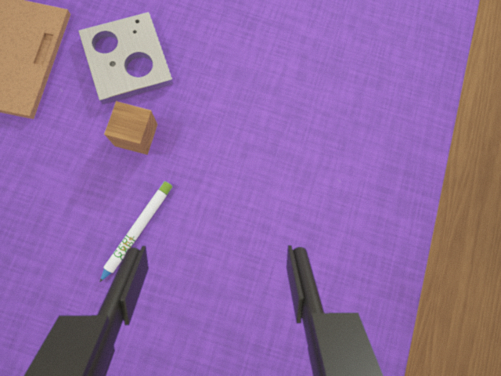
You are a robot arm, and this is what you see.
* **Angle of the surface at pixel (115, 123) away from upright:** 90 degrees
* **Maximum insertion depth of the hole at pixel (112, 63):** 0.005 m
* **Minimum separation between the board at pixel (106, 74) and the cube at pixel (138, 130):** 0.023 m
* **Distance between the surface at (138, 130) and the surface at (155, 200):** 0.081 m
